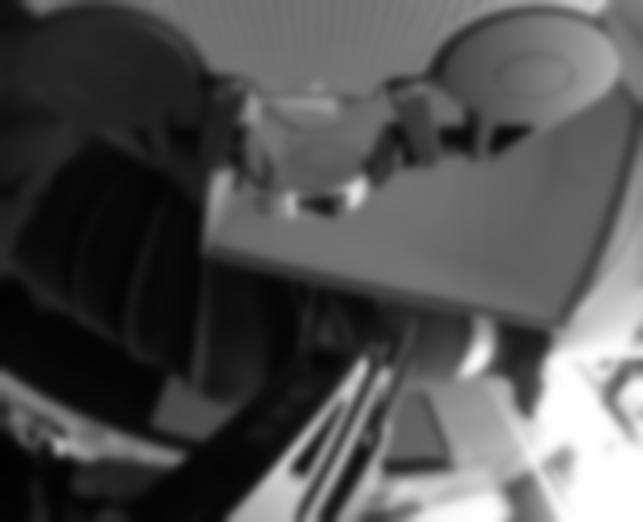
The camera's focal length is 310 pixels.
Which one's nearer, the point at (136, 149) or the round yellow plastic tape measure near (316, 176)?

The point at (136, 149)

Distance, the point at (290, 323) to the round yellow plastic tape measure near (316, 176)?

Approximately 11.8 cm

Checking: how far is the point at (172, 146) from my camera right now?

Approximately 8.2 cm

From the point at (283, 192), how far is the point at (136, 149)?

Approximately 5.7 cm

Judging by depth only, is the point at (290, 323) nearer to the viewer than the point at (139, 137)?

No

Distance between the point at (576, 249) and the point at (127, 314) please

Approximately 32.6 cm

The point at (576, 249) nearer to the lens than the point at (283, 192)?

No

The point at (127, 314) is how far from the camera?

Approximately 19.3 cm

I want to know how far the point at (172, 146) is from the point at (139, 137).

Approximately 1.1 cm

